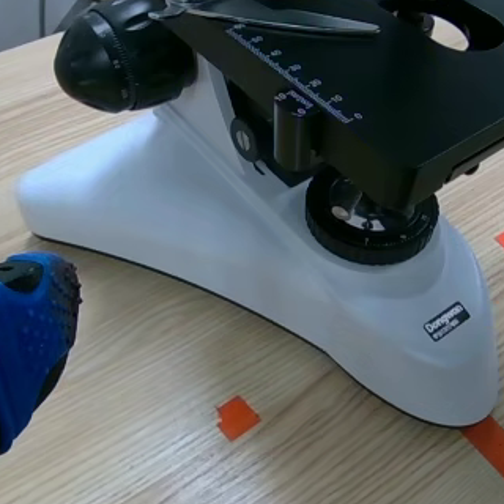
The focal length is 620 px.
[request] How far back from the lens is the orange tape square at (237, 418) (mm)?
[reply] 323mm, roughly.
